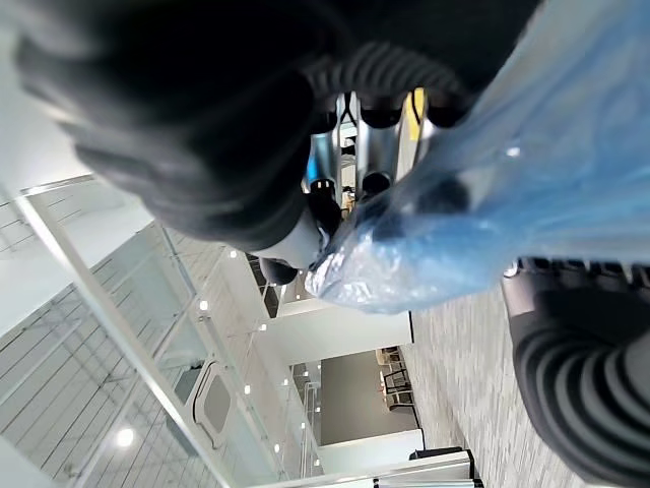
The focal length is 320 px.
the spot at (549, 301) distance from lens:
14.8 centimetres
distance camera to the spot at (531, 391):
12.4 centimetres
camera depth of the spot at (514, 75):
6.3 centimetres
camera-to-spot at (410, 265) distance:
9.1 centimetres
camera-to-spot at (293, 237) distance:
9.3 centimetres
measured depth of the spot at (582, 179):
7.8 centimetres
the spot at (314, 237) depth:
10.3 centimetres
